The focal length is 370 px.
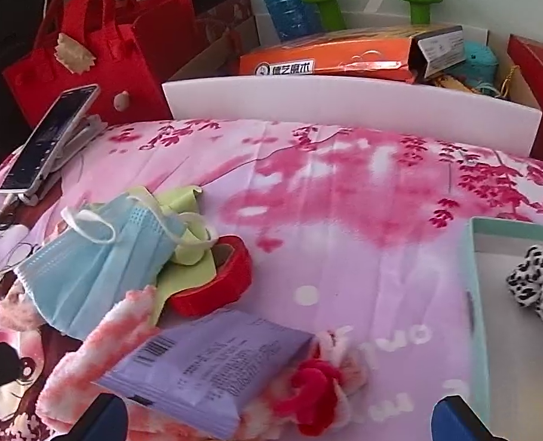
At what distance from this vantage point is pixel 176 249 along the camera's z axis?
0.212 metres

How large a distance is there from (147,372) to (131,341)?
0.114 feet

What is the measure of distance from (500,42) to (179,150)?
0.540 metres

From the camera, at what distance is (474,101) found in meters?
0.297

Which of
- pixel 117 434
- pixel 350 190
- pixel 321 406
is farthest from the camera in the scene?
pixel 350 190

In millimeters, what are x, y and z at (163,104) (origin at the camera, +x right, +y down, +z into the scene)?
(-129, -146, 421)

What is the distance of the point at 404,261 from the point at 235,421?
15.5cm

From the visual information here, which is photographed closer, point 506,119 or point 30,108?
point 506,119

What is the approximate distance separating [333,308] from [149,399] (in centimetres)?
12.0

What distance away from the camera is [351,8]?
1.794ft

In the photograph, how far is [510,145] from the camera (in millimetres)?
306

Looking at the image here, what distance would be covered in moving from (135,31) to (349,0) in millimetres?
370

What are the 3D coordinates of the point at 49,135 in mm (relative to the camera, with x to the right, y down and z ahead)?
(-255, -111, 366)

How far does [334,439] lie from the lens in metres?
0.150

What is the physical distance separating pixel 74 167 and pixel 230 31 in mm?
324

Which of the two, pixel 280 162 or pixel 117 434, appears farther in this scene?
pixel 280 162

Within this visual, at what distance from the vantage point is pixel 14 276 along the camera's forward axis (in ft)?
0.849

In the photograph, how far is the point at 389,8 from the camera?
0.523 m

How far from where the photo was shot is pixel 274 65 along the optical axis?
16.13 inches

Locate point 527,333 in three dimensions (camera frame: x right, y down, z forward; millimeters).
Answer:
(149, 59, 168)

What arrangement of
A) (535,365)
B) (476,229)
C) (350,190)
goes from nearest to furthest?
(535,365), (476,229), (350,190)

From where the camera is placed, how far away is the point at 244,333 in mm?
157
